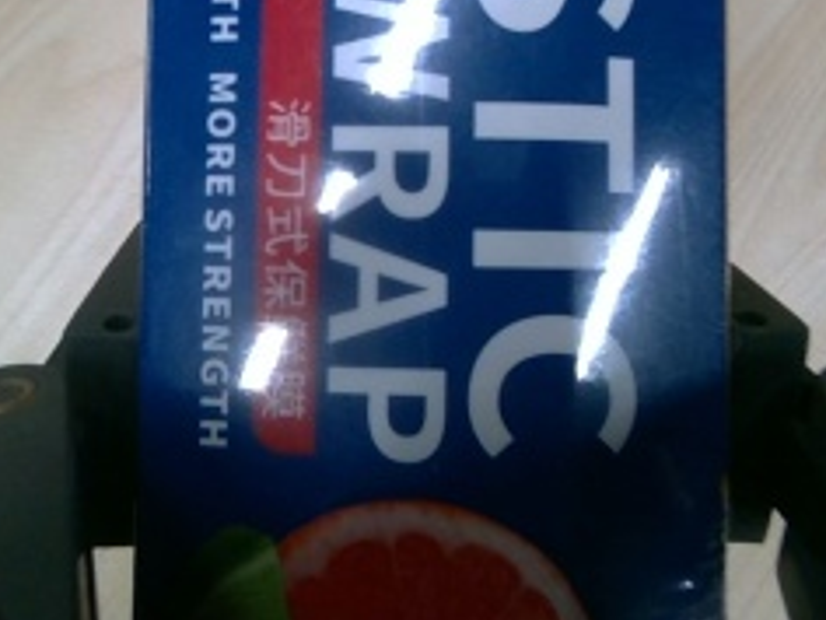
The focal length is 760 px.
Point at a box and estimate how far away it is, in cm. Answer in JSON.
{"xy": [435, 369], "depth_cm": 6.0}
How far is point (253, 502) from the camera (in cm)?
6.0
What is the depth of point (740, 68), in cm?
21.1
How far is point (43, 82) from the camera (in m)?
0.20
